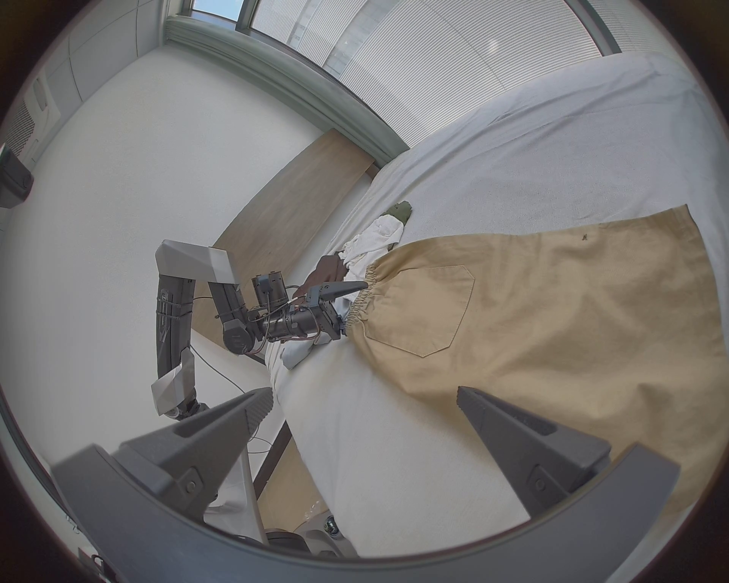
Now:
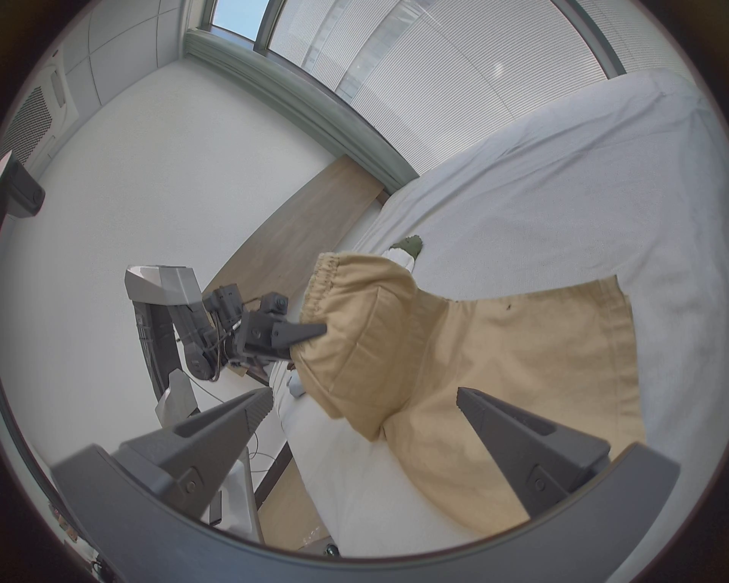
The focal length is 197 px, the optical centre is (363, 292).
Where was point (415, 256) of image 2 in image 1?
[404, 221]
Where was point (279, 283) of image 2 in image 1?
[269, 260]
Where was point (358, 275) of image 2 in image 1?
moved
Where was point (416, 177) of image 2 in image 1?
[406, 149]
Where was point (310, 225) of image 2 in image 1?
[298, 201]
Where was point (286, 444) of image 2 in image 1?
[285, 423]
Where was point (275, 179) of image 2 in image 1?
[262, 156]
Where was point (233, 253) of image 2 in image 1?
[222, 232]
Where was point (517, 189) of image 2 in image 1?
[507, 151]
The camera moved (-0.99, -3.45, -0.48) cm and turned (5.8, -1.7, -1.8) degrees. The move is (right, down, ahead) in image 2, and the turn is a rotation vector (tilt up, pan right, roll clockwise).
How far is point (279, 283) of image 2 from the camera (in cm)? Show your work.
Same point in image 1: (269, 260)
Lens distortion: small
With the camera's turn undone = (269, 260) rotated by (-5.8, 1.7, 1.8) degrees = (278, 278)
Shift in y = 278 − 283 = -5 px, too small to triangulate
Depth by eye ≈ 95.9 cm
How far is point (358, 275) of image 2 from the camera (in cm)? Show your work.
Same point in image 1: it moved, so can't triangulate
Depth by eye ≈ 21.2 cm
